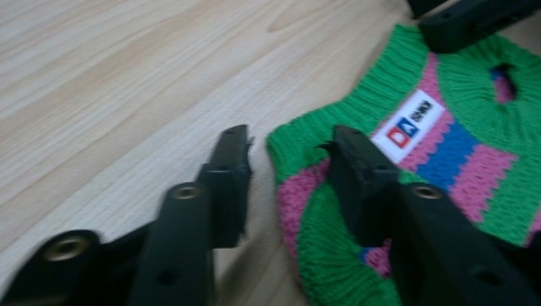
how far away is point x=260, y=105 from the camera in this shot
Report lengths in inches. Approx. 5.0 in.
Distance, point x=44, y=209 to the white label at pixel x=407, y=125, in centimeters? Approx. 14.0 cm.
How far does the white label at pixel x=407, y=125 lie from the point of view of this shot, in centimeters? Approx. 10.8 cm.
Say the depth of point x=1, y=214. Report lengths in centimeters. Approx. 9.8 cm.
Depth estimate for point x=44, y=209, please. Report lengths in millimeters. Approx. 100 mm.
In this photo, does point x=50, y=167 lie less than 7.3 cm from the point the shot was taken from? No.
